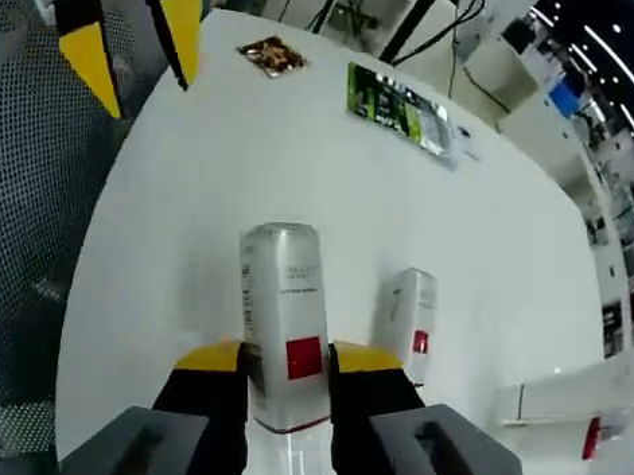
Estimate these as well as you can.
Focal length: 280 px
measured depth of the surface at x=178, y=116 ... 18.9 cm.
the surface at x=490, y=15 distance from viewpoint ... 231.2 cm.
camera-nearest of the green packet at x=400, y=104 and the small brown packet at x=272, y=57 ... The small brown packet.
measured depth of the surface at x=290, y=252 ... 11.0 cm.
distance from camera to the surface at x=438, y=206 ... 27.2 cm.
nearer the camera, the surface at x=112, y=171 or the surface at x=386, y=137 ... The surface at x=112, y=171.
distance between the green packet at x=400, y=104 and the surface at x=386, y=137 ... 7.7 cm.
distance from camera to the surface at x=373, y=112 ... 28.4 cm.
